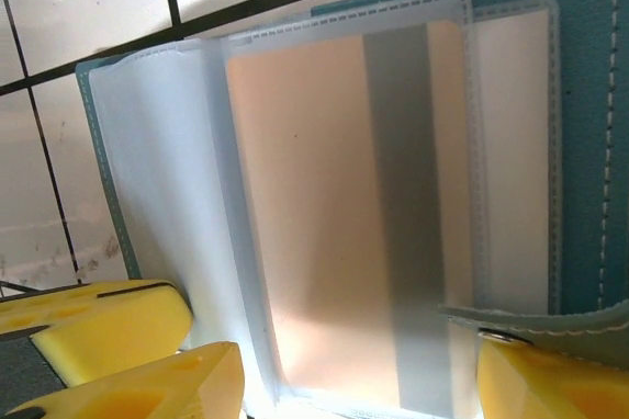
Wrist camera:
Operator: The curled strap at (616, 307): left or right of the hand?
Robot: right
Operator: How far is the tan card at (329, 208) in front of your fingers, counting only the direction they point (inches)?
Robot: The tan card at (329, 208): 0.7 inches.
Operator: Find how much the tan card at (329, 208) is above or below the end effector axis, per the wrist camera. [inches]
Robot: Nudge it 1.1 inches up.
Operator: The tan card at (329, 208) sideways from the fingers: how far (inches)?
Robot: Close to 0.3 inches left.
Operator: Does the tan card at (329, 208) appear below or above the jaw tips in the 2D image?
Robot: In the 2D image, the tan card at (329, 208) is above the jaw tips.
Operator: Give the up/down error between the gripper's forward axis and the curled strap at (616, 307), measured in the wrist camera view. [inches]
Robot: Estimate: 1.1 inches up.
